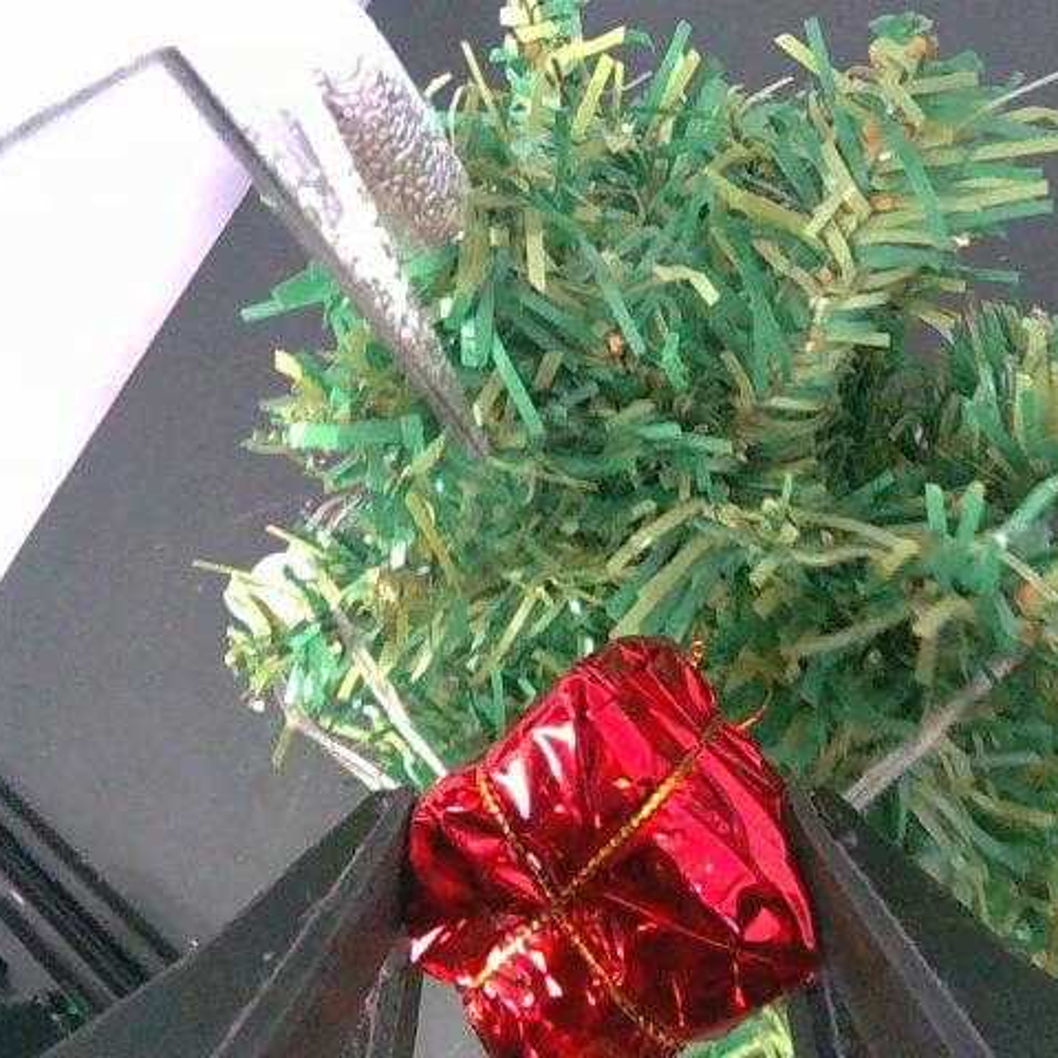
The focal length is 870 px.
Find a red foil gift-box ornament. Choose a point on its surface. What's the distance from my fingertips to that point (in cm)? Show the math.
Where the fingertips would meet: pixel (602, 832), depth ≈ 9.6 cm
Red foil gift-box ornament: pixel (609, 898), depth ≈ 7.6 cm
Ahead = object depth - fingertip depth = 7.6 - 9.6 = -2.0 cm
Right of the fingertips ≈ 0.0 cm
Down from the fingertips ≈ -0.1 cm
Total distance = sqrt(ahead^2 + right^2 + down^2) = sqrt((-2.0)^2 + 0.0^2 + (-0.1)^2) = 2.0 cm
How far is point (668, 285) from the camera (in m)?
0.10
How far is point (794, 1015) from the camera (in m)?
0.09
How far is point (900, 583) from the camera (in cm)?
10.6
